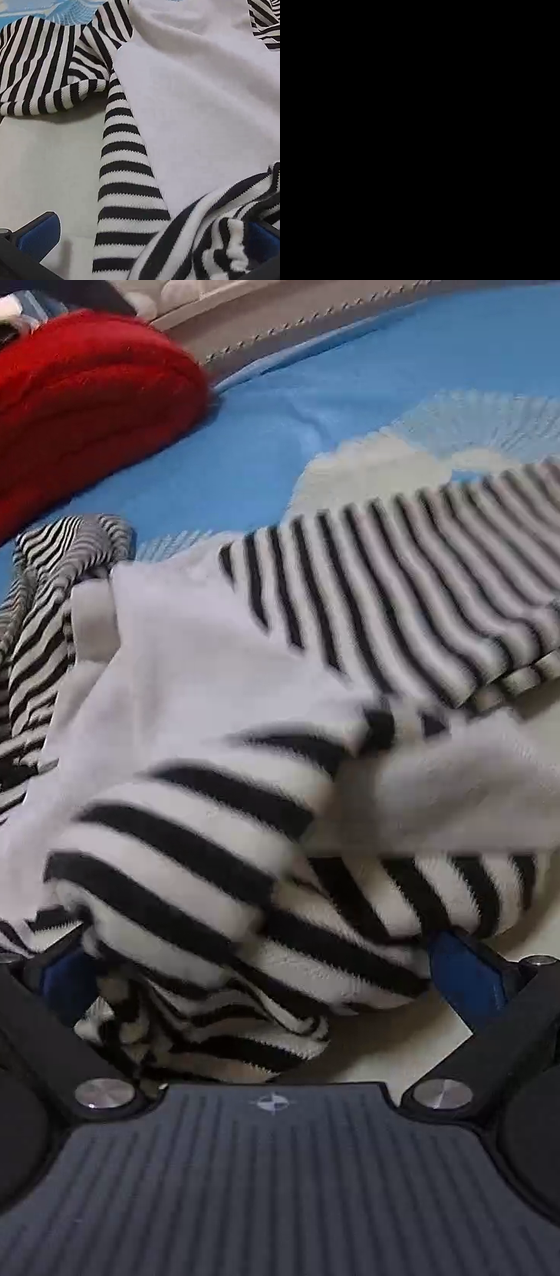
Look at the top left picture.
### depth from camera for point 138,16
No need to be exact.
about 29 cm

### Depth to point 32,1, please. No need to be exact.
about 45 cm

### Determine the distance from point 116,126 to point 226,39. No need to be exact.
about 16 cm

### What's nearer the camera in this picture, point 173,165 or point 226,39?
point 173,165

### what depth is point 116,126 at
No need to be exact.
about 21 cm

